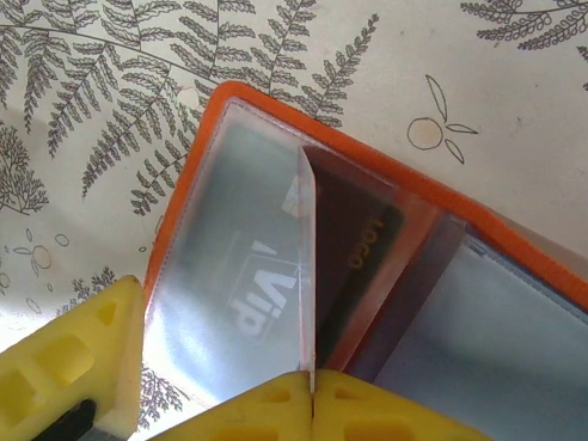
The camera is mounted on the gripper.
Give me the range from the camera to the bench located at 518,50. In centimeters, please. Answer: roughly 10.2 centimeters
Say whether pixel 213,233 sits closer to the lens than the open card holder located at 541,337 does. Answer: no
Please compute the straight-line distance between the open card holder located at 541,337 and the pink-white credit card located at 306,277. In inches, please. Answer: roughly 2.3 inches
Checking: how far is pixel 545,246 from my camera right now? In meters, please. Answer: roughly 0.109 meters
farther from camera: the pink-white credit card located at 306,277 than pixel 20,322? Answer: no
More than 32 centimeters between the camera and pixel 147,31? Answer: no
